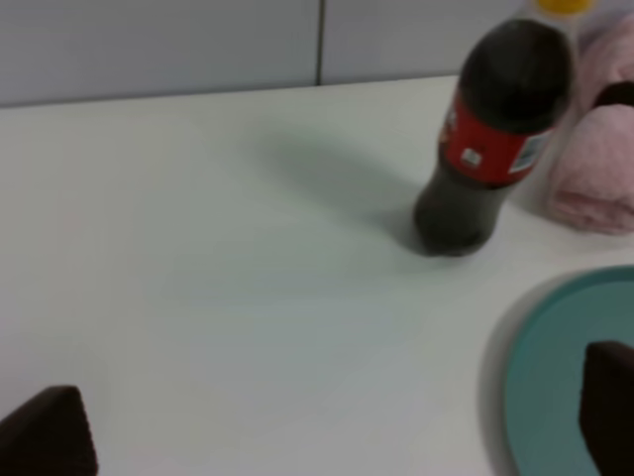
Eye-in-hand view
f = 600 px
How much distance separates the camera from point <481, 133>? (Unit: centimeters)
35.1 centimeters.

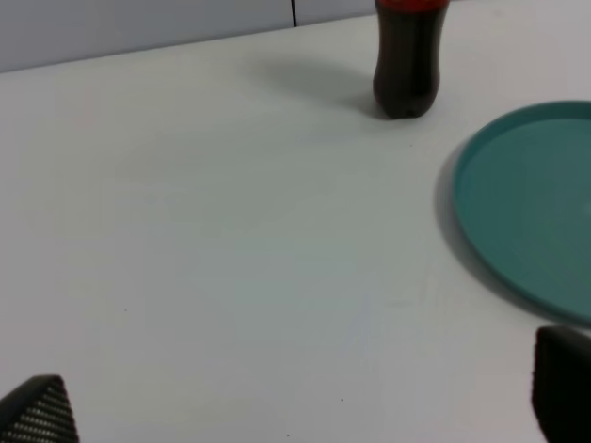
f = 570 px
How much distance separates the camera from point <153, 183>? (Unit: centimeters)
51.5 centimeters.

